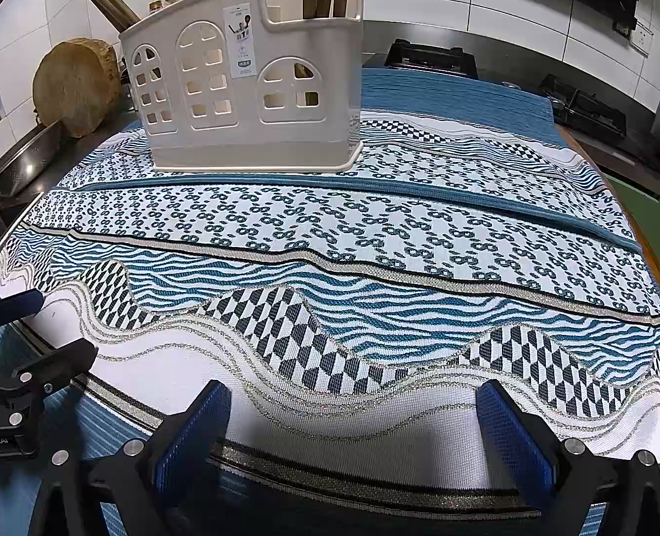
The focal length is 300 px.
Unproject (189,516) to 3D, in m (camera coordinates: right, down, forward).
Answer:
(-0.057, 0.092, 0.077)

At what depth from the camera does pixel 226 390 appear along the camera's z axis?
10.9cm

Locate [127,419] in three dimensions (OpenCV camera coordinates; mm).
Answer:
(-95, 66, 104)

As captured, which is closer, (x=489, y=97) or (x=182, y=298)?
(x=182, y=298)

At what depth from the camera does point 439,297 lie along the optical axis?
0.447ft

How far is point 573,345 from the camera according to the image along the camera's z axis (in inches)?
4.36

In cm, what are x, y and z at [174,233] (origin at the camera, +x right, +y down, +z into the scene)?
(-10.4, -2.5, 18.4)

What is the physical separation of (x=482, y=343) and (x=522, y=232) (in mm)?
87

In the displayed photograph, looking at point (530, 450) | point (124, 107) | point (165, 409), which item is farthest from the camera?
point (124, 107)

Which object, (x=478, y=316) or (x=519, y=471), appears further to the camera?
(x=478, y=316)

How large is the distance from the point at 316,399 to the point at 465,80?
1.476 feet

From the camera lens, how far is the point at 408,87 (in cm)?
35.0

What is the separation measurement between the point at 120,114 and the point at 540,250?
0.93m

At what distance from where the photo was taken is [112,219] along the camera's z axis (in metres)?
0.21

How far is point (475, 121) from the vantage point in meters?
0.29

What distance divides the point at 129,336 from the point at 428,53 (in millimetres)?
723

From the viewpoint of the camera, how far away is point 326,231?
0.556 feet

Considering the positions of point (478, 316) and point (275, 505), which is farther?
point (478, 316)

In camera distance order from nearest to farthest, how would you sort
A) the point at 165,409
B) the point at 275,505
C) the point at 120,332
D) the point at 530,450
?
the point at 530,450 < the point at 275,505 < the point at 165,409 < the point at 120,332

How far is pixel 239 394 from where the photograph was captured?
0.368ft

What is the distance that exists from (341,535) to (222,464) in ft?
0.17

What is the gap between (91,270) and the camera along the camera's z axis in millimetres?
172

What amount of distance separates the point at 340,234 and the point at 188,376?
0.11m
